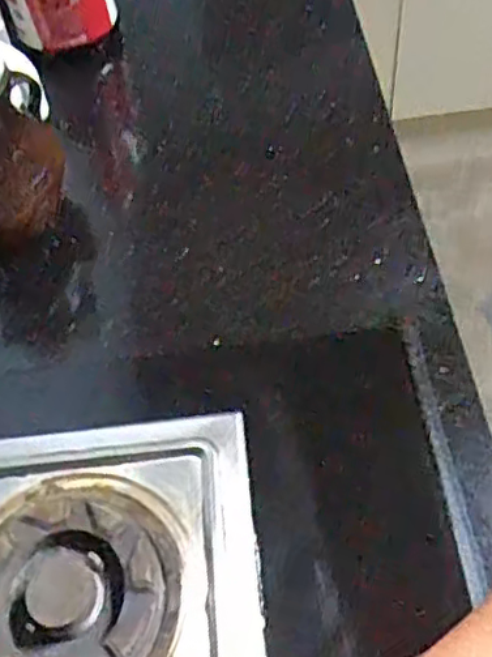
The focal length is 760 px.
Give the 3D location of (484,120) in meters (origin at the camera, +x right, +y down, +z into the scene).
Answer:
(0.507, -0.439, 1.576)

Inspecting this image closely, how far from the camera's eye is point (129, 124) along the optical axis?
905mm

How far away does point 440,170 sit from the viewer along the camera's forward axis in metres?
1.70

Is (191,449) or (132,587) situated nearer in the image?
(132,587)

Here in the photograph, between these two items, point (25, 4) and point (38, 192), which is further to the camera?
point (25, 4)

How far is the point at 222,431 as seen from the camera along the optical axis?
0.56m

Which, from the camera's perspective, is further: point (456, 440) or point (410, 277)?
point (410, 277)

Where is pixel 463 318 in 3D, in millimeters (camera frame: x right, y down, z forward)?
(404, -21, 1418)

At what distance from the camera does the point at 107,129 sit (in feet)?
2.97

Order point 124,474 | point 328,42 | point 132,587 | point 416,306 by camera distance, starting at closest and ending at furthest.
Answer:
point 132,587 → point 124,474 → point 416,306 → point 328,42

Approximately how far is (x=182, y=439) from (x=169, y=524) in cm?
5.8

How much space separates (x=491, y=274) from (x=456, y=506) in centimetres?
97.3

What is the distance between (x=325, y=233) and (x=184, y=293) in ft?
0.43

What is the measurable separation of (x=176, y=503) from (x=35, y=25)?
52.1cm

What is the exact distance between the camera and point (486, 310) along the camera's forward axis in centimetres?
142.1

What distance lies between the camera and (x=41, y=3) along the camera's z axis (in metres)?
0.74

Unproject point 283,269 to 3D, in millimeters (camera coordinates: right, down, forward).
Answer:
(32, -49, 633)

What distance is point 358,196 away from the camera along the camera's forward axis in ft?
2.20

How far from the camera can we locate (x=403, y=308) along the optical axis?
623 millimetres

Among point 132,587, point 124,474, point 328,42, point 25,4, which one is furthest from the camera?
point 328,42

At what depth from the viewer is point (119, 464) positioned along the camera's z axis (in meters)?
0.54

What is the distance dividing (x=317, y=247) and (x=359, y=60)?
37.9cm

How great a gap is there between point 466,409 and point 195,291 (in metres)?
0.23
